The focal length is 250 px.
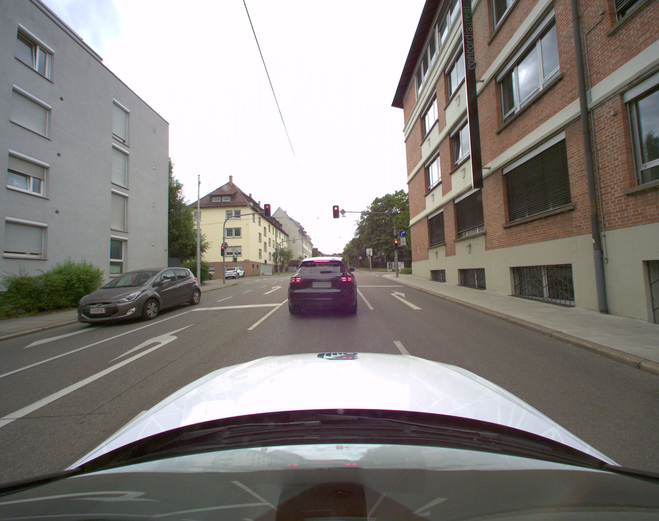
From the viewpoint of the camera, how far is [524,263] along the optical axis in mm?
8404

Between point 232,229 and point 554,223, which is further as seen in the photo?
point 232,229

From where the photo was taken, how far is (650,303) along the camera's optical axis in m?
5.17

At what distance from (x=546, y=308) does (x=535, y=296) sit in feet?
5.91

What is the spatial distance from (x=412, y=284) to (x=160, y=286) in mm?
12166

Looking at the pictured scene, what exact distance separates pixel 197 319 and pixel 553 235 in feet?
35.0

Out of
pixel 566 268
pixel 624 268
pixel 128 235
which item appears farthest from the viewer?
pixel 128 235

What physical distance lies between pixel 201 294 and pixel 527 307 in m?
11.7

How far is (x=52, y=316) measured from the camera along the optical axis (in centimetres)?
848

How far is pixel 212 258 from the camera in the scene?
3868cm

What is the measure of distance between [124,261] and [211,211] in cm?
2577

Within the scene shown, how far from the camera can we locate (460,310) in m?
7.42

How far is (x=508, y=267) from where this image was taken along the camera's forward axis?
921 cm

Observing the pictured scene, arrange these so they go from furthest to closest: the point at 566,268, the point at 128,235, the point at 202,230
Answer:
the point at 202,230 > the point at 128,235 > the point at 566,268

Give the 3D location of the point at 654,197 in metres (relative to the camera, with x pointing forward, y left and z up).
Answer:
(4.95, -6.44, 1.23)

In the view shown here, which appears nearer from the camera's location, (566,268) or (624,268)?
(624,268)

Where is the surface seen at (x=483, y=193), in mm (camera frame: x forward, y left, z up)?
(10692, -6461, 2794)

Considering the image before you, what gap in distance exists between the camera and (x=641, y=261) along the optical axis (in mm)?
5248

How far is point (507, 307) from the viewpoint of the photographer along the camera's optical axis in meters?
7.05

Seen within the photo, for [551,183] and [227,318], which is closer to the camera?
[227,318]

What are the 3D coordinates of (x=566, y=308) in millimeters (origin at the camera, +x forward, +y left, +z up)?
(6475, -6089, -1288)

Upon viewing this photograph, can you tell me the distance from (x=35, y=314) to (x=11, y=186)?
5.91 meters

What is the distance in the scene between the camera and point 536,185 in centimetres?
800
